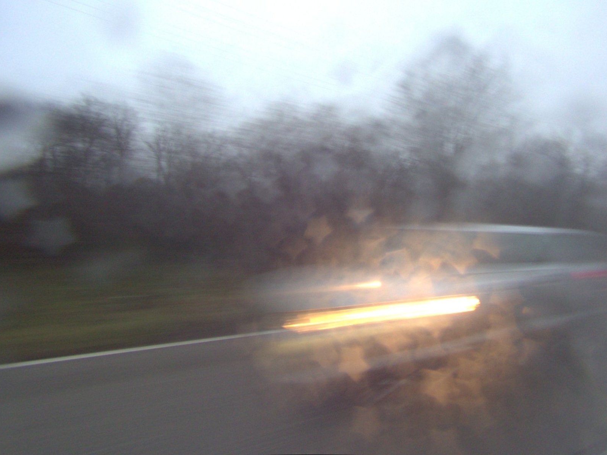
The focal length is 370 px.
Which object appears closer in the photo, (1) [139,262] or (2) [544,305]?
(2) [544,305]

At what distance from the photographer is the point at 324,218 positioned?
11061 mm

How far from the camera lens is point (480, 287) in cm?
402

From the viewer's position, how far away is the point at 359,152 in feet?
37.8

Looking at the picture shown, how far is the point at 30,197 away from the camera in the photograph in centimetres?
790

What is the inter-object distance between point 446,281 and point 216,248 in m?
6.61

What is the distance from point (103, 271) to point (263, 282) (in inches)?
136

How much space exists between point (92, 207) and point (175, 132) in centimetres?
290

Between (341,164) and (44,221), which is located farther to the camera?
(341,164)

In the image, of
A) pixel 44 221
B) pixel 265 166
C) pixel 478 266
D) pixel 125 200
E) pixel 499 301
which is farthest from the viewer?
pixel 265 166

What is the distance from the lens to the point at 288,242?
10334mm

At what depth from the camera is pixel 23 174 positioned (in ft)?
27.7

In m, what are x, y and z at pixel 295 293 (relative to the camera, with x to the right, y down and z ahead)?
(-0.18, 1.50, 8.87)

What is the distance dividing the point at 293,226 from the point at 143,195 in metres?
3.87

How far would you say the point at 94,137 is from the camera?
8.43 metres

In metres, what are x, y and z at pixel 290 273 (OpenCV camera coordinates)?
(-0.33, 1.17, 9.73)

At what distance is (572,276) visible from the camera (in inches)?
169

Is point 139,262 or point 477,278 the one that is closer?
point 477,278

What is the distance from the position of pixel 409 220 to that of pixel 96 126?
10091 mm

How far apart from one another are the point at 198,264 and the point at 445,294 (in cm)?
638

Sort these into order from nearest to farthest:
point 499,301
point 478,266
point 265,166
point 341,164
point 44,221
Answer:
1. point 499,301
2. point 478,266
3. point 44,221
4. point 265,166
5. point 341,164

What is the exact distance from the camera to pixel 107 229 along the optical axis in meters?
10.3

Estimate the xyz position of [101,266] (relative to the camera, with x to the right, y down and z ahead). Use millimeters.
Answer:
(-4314, 796, 8121)
